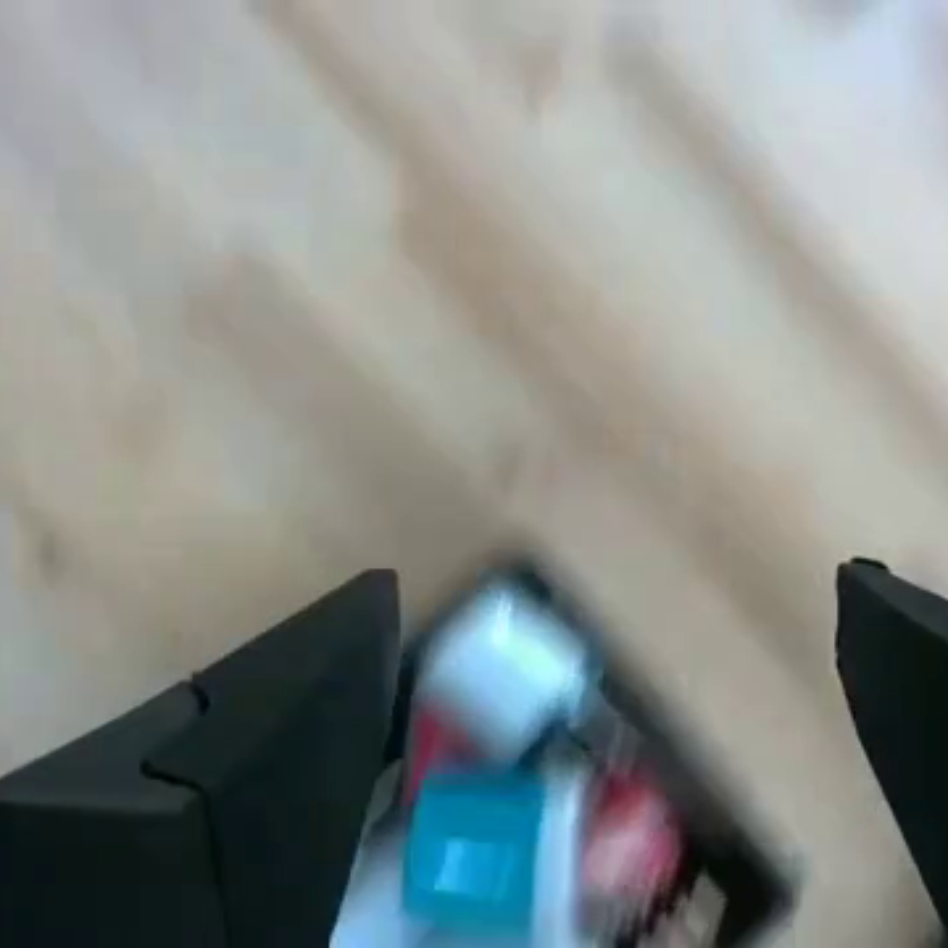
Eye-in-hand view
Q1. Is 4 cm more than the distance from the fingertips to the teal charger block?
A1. No.

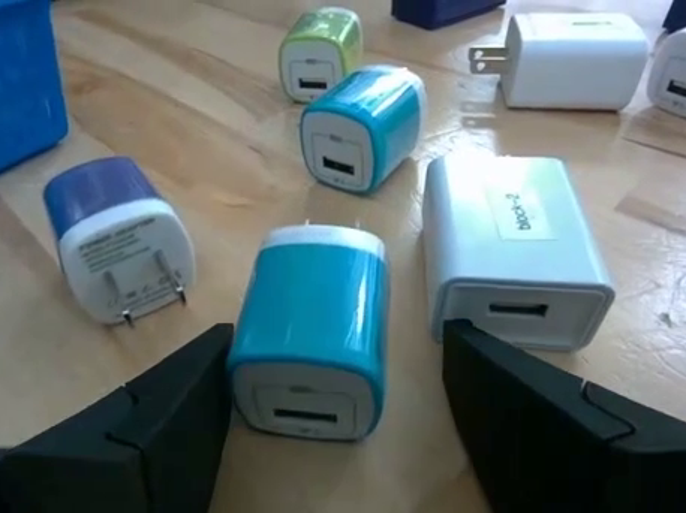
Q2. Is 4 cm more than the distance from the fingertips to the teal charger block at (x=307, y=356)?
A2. Yes.

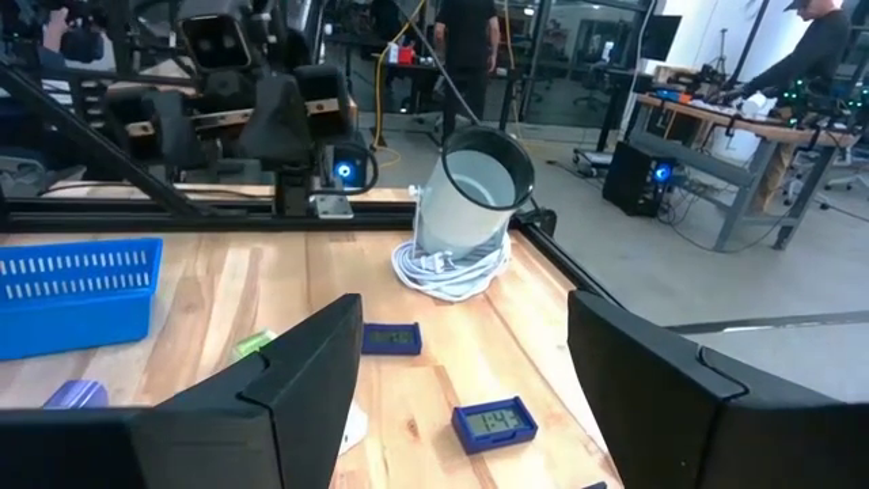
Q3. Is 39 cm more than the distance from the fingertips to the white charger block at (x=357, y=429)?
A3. Yes.

